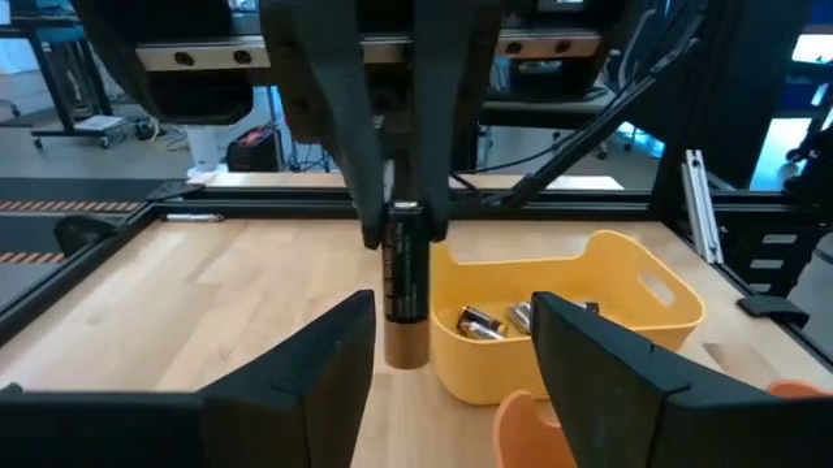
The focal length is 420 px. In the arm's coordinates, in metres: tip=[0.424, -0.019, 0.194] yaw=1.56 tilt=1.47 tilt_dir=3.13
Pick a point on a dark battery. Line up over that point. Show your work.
Dark battery: pixel (406, 239)
Spot straight below the gripper: below the image
Gap right in the image: about -0.013 m
Gap up in the image: about 0.014 m
Image right, in the arm's axes = (cos(yaw), sin(yaw)) = (cos(1.56), sin(1.56)) = (0.011, 1.000)
Image up, in the arm's axes = (-sin(yaw), cos(yaw)) = (-1.000, 0.011)
Move = gap right * image right + gap up * image up = -0.013 * (0.011, 1.000) + 0.014 * (-1.000, 0.011) = (-0.014, -0.013) m
New position = tip + move = (0.424, -0.019) + (-0.014, -0.013) = (0.410, -0.032) m
Distance to move = sqrt((-0.014)^2 + (-0.013)^2) = 0.019 m
Lined up already (within 0.02 m)? 0.019 < 0.02, so yes
